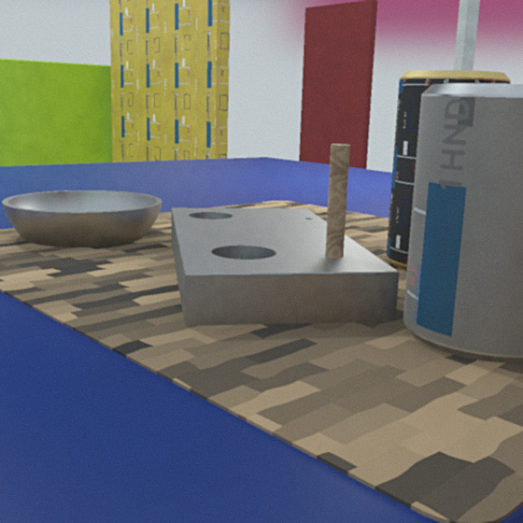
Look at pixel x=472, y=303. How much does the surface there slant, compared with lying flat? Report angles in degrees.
Around 90 degrees.
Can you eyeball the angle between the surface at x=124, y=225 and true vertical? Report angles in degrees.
Around 24 degrees.
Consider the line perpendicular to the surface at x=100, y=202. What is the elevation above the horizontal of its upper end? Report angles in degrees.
Around 21 degrees.
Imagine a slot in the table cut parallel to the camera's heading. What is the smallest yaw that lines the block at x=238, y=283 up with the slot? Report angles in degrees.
Around 10 degrees.
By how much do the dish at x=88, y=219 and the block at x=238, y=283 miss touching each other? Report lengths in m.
Around 0.01 m.
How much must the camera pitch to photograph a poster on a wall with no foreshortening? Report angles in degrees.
Around 13 degrees.
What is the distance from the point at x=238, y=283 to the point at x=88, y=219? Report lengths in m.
Around 0.18 m.
